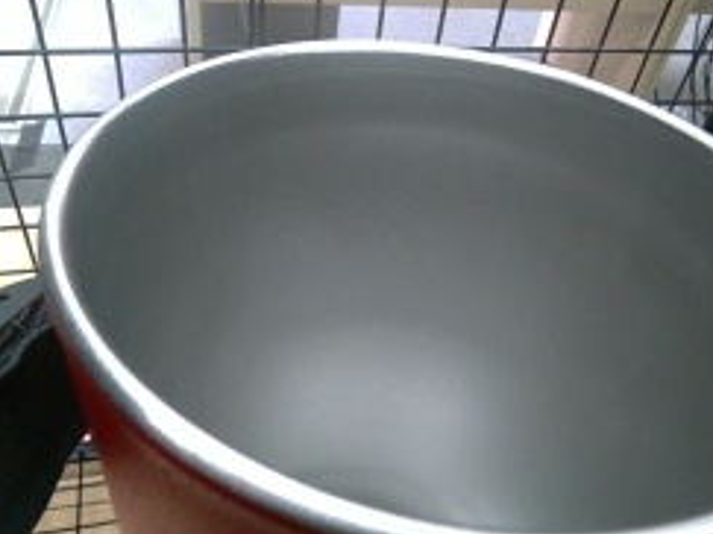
Operator: Pixel (63, 10) — depth (centimetres)?
Robot: 205.6 centimetres
Operator: distance from camera to the red cup seen at (450, 330) (centimetres)?
Robot: 11.9 centimetres
Operator: Using depth, how far is the red cup seen at (450, 330) from pixel (63, 10) (centimetres)?
Robot: 232.7 centimetres
